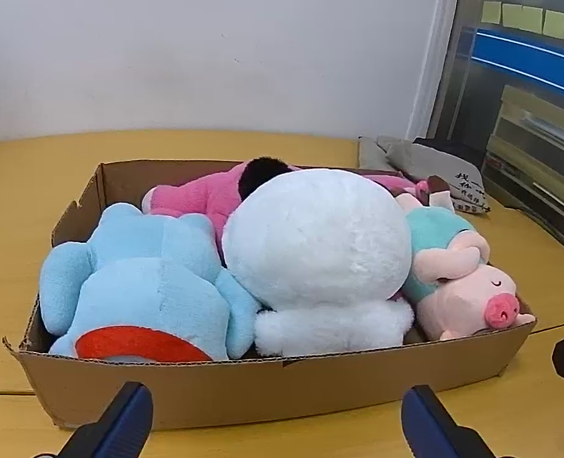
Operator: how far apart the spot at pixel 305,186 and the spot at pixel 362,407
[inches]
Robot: 7.6 inches
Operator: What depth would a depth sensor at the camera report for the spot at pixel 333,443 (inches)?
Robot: 10.4 inches
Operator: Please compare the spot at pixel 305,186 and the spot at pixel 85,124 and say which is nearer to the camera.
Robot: the spot at pixel 305,186
